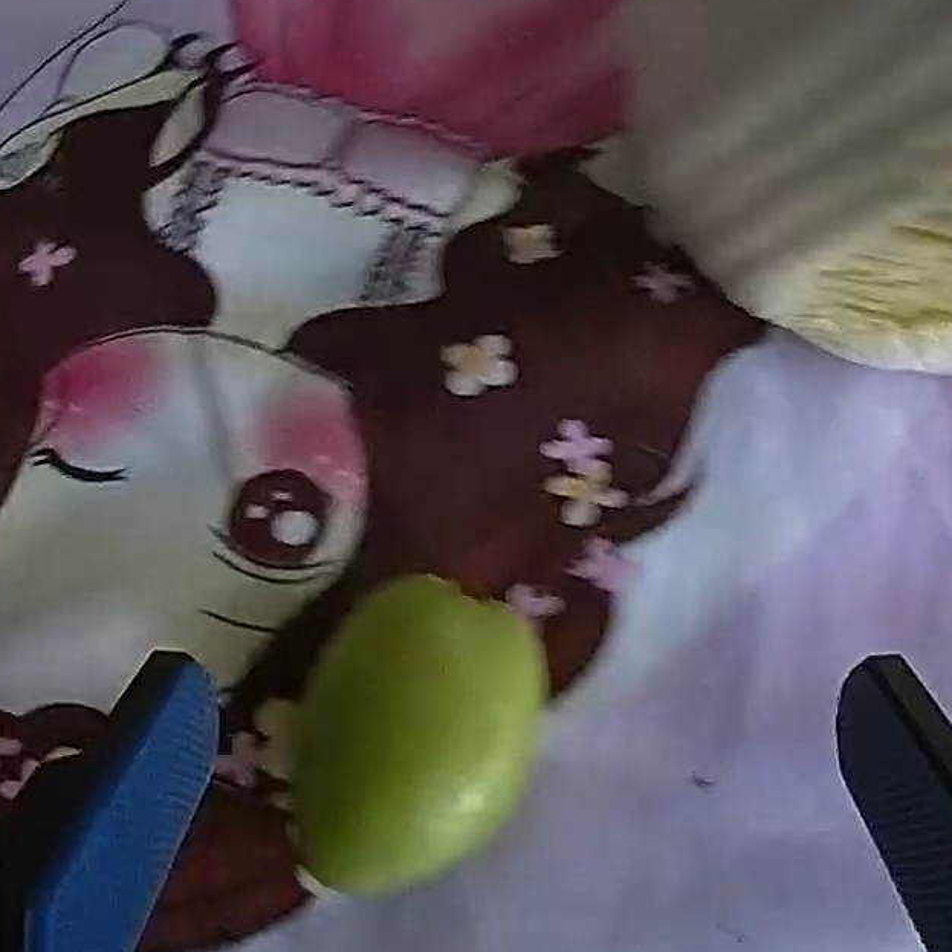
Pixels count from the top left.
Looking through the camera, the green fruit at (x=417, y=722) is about 13.0 cm away.
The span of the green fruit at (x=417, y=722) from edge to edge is 3.7 cm.
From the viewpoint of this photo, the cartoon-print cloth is 17.5 cm away.
